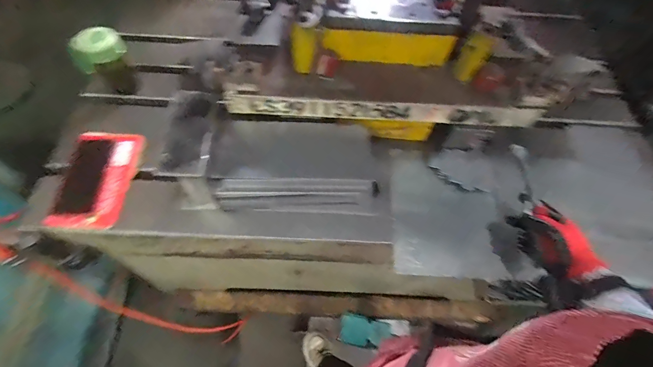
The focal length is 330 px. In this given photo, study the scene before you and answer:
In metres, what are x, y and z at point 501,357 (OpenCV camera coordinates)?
(0.132, 0.131, 0.248)

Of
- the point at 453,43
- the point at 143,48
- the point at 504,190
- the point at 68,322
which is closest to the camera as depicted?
the point at 453,43

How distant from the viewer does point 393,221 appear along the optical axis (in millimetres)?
632

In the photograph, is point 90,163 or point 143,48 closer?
point 90,163

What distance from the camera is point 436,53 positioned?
61.8cm

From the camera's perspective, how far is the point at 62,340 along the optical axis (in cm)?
110.5

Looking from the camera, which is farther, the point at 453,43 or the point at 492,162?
the point at 492,162

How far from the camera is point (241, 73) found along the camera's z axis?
557 millimetres

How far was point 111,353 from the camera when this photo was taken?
1261 mm

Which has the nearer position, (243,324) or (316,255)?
(316,255)

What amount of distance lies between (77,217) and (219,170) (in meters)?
0.27

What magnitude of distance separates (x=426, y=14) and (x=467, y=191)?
339mm

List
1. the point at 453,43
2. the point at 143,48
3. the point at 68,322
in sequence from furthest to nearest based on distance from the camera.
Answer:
1. the point at 68,322
2. the point at 143,48
3. the point at 453,43

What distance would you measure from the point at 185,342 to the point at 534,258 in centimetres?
135.7

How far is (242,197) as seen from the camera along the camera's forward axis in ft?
1.93

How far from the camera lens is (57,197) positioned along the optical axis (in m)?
0.62

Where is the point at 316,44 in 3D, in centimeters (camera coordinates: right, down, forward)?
(-1.7, -23.8, 56.5)

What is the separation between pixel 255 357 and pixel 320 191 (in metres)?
0.96

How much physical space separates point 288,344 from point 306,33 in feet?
3.58

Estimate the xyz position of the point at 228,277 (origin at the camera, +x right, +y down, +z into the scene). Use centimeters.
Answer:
(-35.8, 34.5, 120.3)

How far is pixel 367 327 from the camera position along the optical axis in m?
1.21

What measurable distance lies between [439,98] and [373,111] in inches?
6.49

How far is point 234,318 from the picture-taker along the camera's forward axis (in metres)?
1.29
